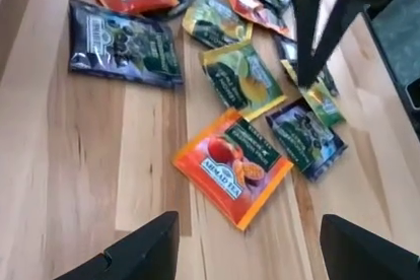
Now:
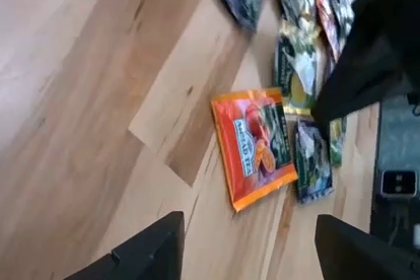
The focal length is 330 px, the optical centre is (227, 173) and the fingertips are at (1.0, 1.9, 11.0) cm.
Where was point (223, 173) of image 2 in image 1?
[215, 207]
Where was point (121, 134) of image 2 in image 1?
[112, 236]
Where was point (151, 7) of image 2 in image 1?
[88, 134]
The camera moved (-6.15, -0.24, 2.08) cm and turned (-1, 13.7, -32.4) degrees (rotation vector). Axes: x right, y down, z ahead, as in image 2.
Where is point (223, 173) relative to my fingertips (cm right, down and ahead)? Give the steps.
In image 1: (215, 207)
Lens distortion: small
Without the rotation = (215, 207) rotated by (1, -13.7, 32.4) degrees = (122, 168)
Disparity in x = 122 - 223 = -101 px
Pixels from centre = 122 - 227 = -105 px
Depth = (focal length * move right - pixels from centre * move ahead) / disparity = (330 * (-6.15) - (-105) * 2.08) / (-101) = (-2029.5 - (-218.4)) / (-101) = -1811.1 / (-101) = 17.9 cm
Right of the camera = (x - centre x) * depth / focal length = (223 - 227) * 17.9 / 330 = -0.2 cm
Down from the camera = (y - centre y) * depth / focal length = (173 - 173) * 17.9 / 330 = 0.0 cm
From the fingertips = (right, down, depth) - fingertips = (-0.2, 0.0, 17.9) - (1.0, 1.9, 11.0) = (-1.2, -1.9, 6.9) cm
Between the fingers? no
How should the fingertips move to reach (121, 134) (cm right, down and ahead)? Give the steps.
In image 1: (112, 236)
Lens distortion: small
Without the rotation = (112, 236) rotated by (1, -13.7, 32.4) degrees = (0, 134)
Disparity in x = 0 - 121 = -121 px
Pixels from centre = 0 - 227 = -227 px
Depth = (focal length * move right - pixels from centre * move ahead) / disparity = (330 * (-6.15) - (-227) * 2.08) / (-121) = (-2029.5 - (-472.16)) / (-121) = -1557.34 / (-121) = 12.9 cm
Right of the camera = (x - centre x) * depth / focal length = (121 - 227) * 12.9 / 330 = -4.1 cm
Down from the camera = (y - centre y) * depth / focal length = (134 - 173) * 12.9 / 330 = -1.5 cm
From the fingertips = (right, down, depth) - fingertips = (-4.1, -1.5, 12.9) - (1.0, 1.9, 11.0) = (-5.1, -3.4, 1.9) cm
Between the fingers? no
